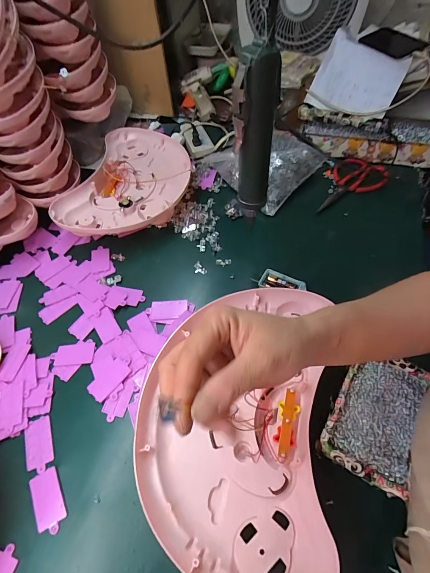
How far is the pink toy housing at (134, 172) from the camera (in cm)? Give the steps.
Edges: (51, 203), (178, 203)
Physical size ≈ 27.0 cm
Size in pixels = 178 - 51 = 127 px
Focal length ≈ 320 px
Depth = focal length · physical size / size in pixels = 320 · 27.0 / 127 = 68.0 cm
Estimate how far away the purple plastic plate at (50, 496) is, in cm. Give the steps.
Edges: (42, 471), (54, 534)
Physical size ≈ 7.7 cm
Size in pixels = √((54 - 42)² + (534 - 471)²) = 64 px
Depth = focal length · physical size / size in pixels = 320 · 7.7 / 64 = 38.5 cm
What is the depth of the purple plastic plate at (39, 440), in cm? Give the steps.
Edges: (37, 419), (41, 471)
Physical size ≈ 6.9 cm
Size in pixels = √((41 - 37)² + (471 - 419)²) = 52 px
Depth = focal length · physical size / size in pixels = 320 · 6.9 / 52 = 42.5 cm
